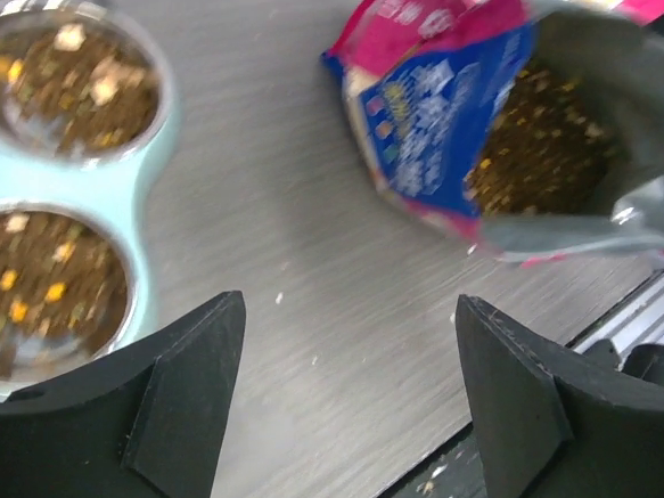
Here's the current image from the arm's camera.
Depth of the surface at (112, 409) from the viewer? 7.3cm
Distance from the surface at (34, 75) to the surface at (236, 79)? 16.6cm
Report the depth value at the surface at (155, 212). 40.8cm
